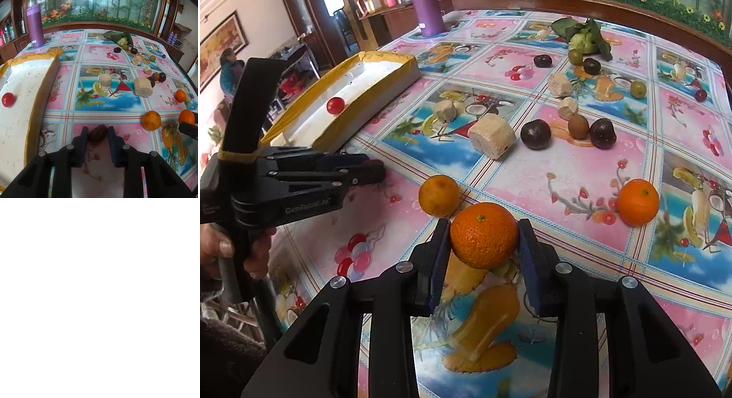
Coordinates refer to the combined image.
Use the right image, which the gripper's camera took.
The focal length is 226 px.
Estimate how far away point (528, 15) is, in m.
0.446
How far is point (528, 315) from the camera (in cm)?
11.9
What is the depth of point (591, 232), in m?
0.147
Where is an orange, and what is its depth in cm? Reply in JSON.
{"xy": [484, 234], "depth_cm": 10.1}
